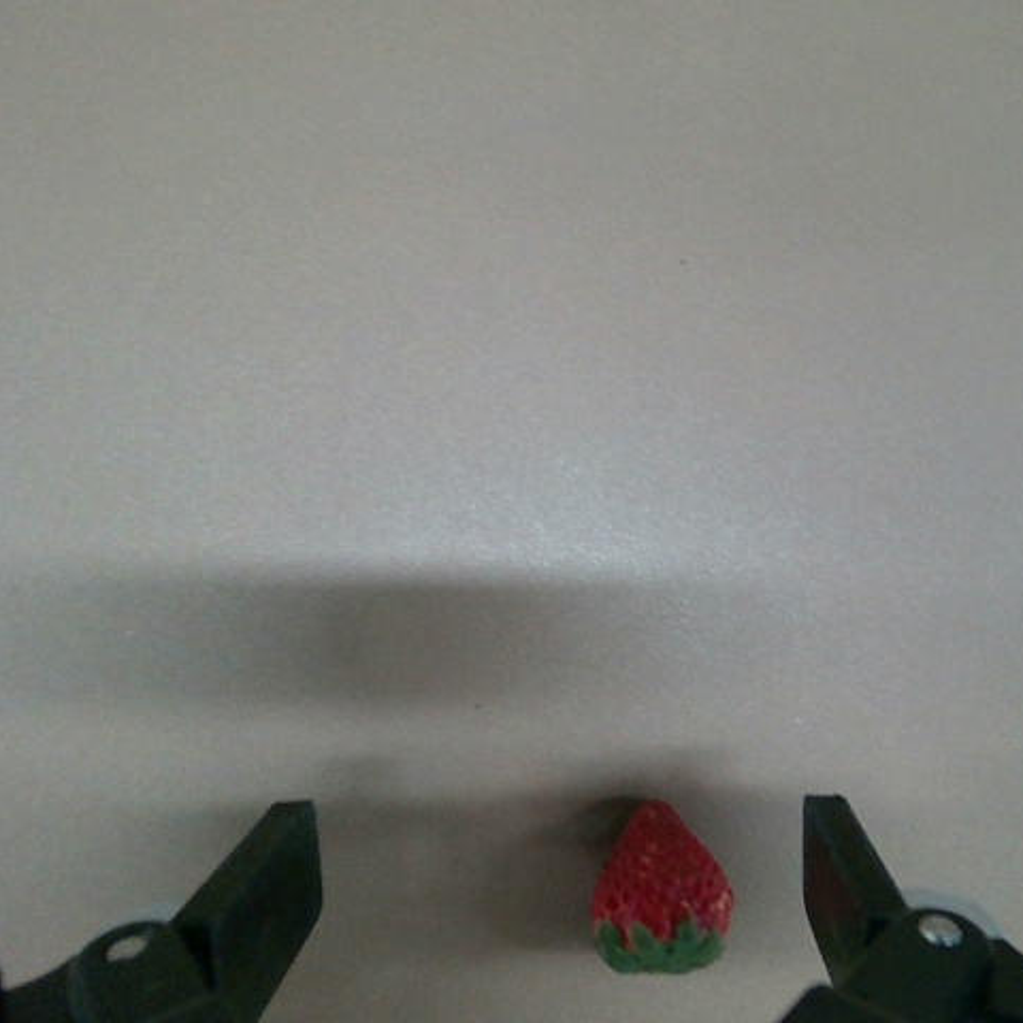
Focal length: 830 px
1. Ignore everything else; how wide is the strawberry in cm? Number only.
2.9
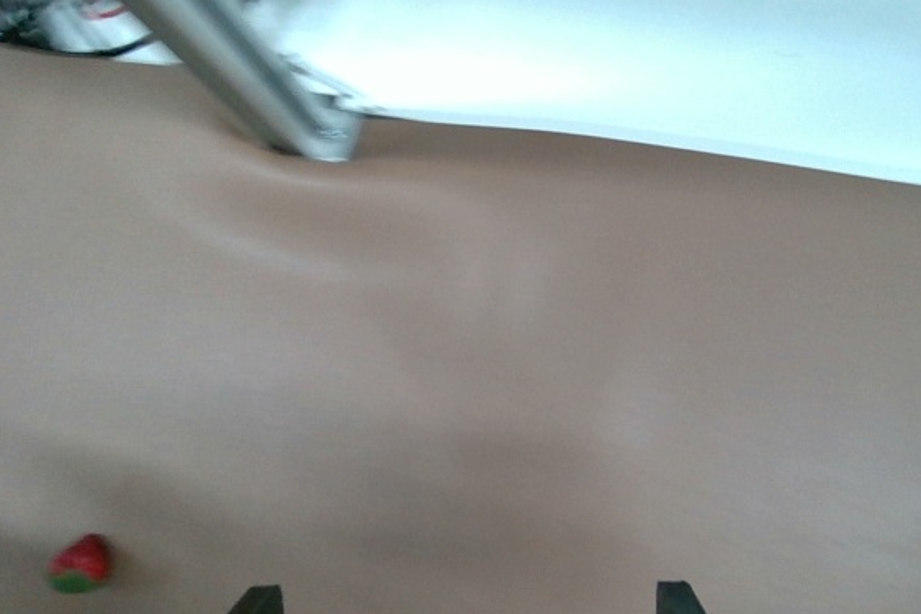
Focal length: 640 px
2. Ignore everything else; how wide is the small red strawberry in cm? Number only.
3.7
